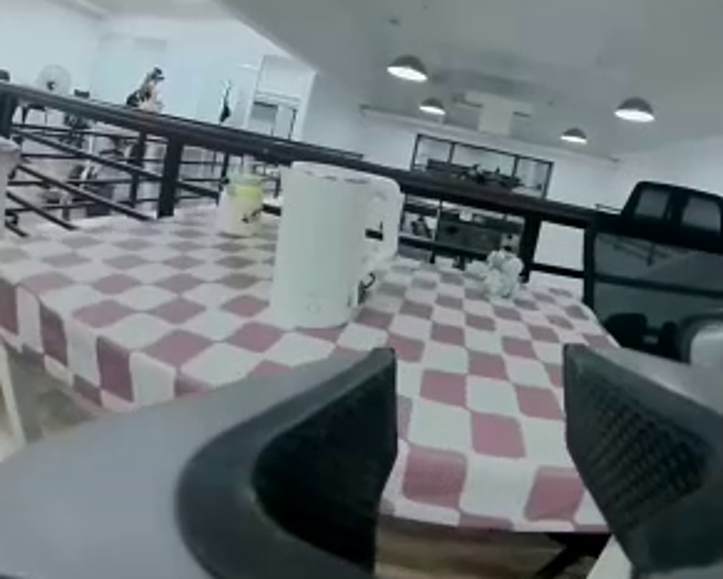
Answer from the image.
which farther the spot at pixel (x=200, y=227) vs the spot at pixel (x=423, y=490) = the spot at pixel (x=200, y=227)
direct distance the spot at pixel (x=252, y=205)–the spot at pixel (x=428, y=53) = 19.0 feet
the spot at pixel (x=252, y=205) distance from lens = 3.4 feet
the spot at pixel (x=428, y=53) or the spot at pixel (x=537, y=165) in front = the spot at pixel (x=428, y=53)
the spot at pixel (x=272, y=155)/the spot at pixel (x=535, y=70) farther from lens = the spot at pixel (x=535, y=70)
